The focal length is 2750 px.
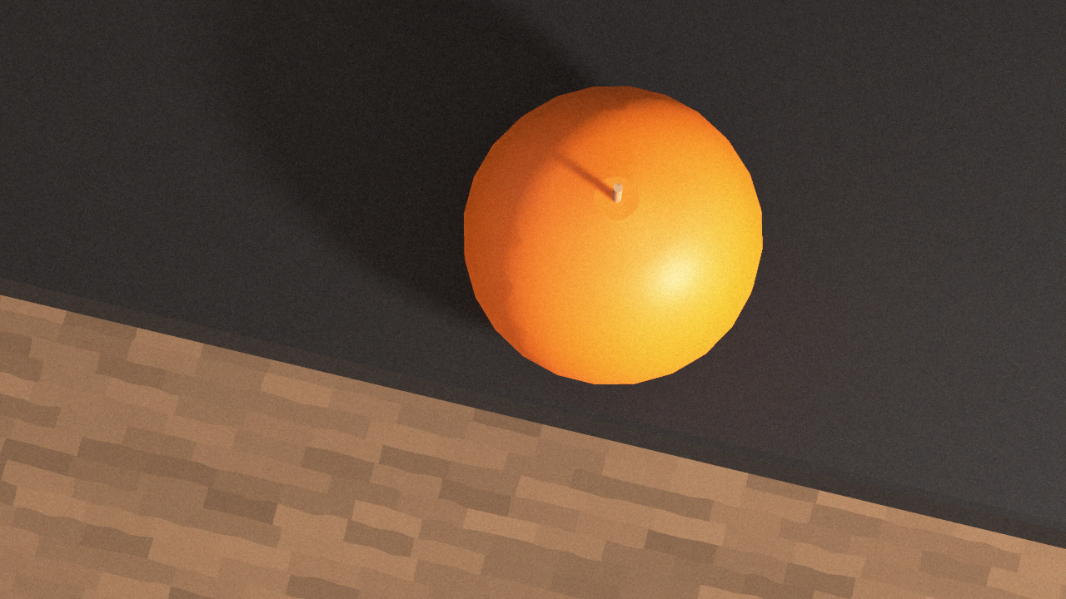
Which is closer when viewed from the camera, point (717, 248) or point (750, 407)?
point (717, 248)

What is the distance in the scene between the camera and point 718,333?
75.9 centimetres

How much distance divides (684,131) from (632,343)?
0.060 metres

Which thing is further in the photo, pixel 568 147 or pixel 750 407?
pixel 750 407

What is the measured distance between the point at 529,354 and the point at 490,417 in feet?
3.296

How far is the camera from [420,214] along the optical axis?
814mm

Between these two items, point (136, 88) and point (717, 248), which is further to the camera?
point (136, 88)

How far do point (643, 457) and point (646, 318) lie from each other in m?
1.026

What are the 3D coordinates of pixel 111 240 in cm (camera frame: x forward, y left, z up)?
(81.2, 12.5, 1.7)

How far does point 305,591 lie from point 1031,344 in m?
0.993

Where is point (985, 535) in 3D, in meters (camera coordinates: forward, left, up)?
(1.748, -0.288, -0.150)

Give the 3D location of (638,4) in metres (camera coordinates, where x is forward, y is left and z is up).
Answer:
(0.829, -0.032, 0.089)

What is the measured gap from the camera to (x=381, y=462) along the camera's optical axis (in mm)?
1758

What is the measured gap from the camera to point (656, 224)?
73.4 centimetres

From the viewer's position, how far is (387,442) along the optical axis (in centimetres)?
176.1

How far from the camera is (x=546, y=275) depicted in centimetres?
73.7

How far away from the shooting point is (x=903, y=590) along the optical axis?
1.739 m

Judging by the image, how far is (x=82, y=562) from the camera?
174.3 cm

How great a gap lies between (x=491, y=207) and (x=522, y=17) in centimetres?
10.0

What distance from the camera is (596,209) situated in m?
0.734

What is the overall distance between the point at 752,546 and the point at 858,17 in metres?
0.950
